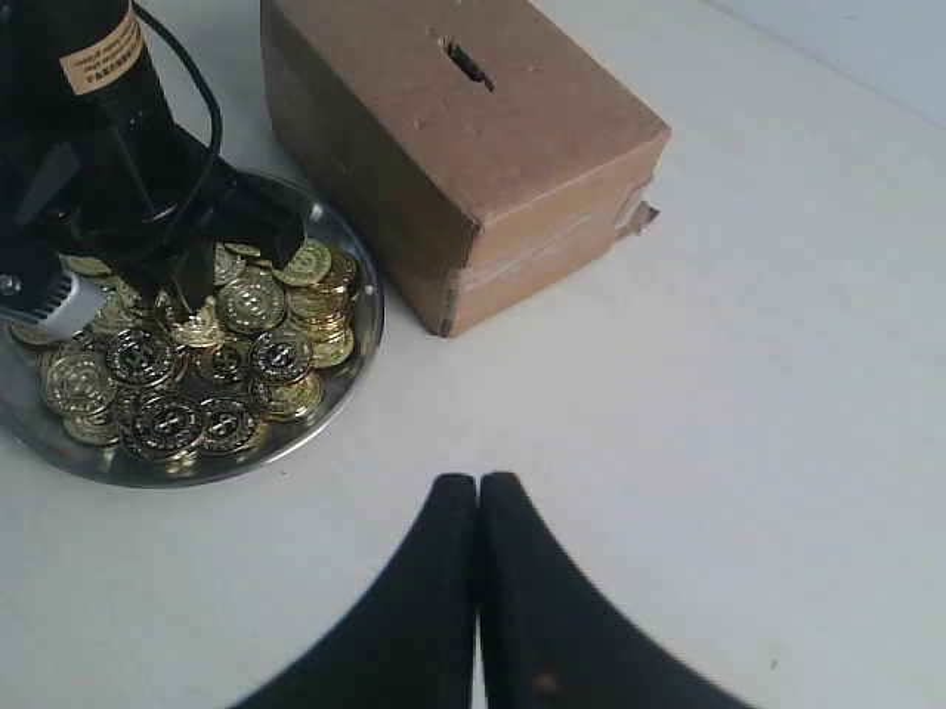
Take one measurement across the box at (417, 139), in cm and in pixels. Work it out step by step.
True size ≈ 16.2 cm
Opposite edges: (336, 203), (560, 30)
Apparent size = √((560 - 336)² + (203 - 30)²) = 283 px
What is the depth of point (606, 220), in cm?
41.4
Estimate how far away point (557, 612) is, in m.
0.076
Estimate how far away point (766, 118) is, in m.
0.567
